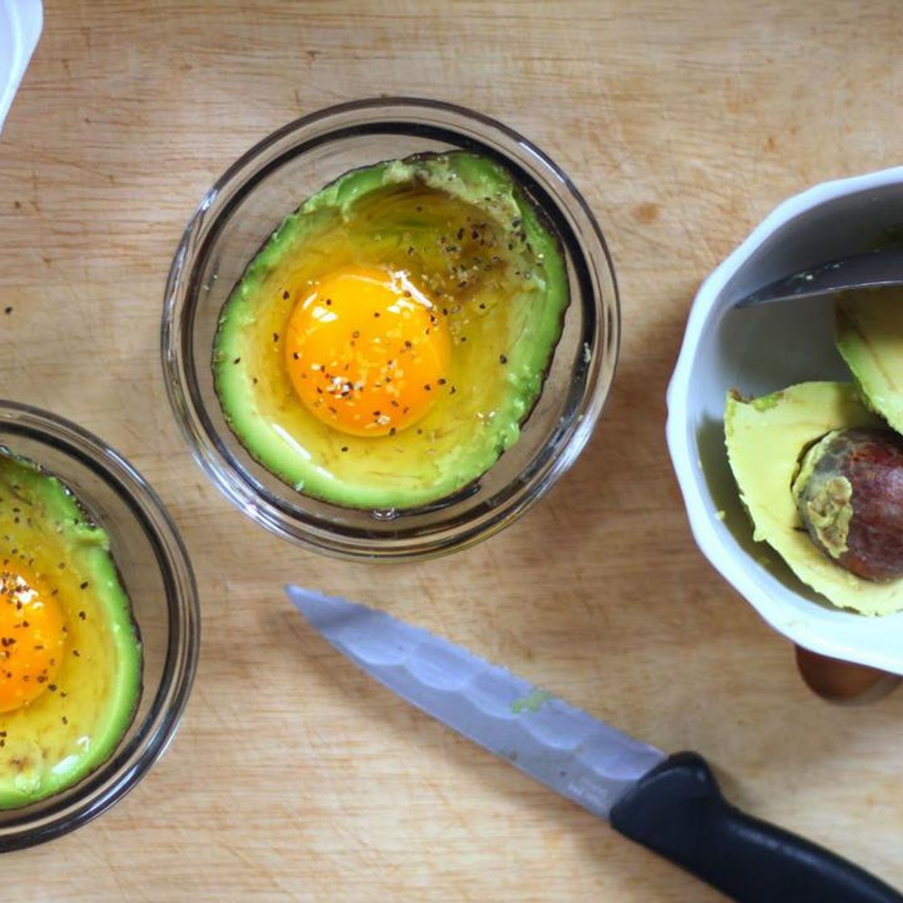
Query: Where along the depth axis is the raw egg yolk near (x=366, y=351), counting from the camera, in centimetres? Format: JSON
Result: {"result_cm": 44.1}
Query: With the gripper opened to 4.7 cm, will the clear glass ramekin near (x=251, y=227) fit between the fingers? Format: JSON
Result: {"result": false}
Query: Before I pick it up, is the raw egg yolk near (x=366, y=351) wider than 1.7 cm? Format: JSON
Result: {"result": true}
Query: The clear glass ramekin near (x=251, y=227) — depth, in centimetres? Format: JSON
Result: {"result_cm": 44.9}
